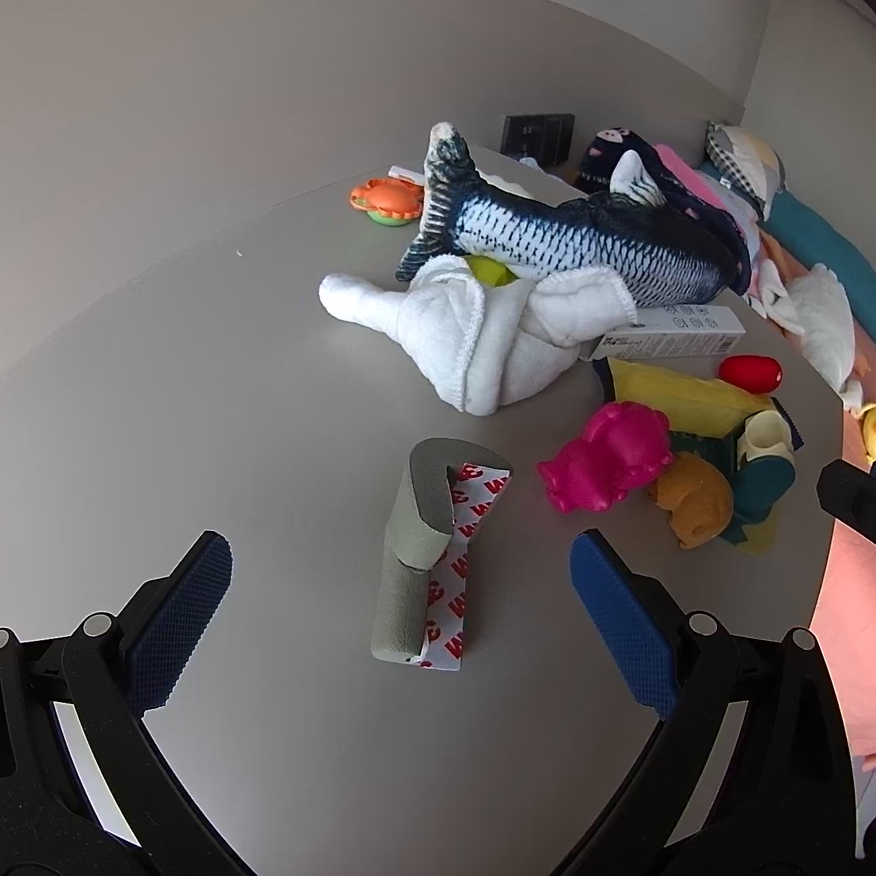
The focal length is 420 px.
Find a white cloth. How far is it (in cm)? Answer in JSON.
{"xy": [489, 348], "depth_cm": 16.4}
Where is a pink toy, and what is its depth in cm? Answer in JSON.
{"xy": [620, 451], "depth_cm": 15.5}
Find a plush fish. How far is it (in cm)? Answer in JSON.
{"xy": [628, 229], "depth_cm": 16.4}
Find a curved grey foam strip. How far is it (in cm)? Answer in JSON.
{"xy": [422, 518], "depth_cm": 10.8}
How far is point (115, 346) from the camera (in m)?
0.22
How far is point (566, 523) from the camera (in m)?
0.17
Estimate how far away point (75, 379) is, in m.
0.20
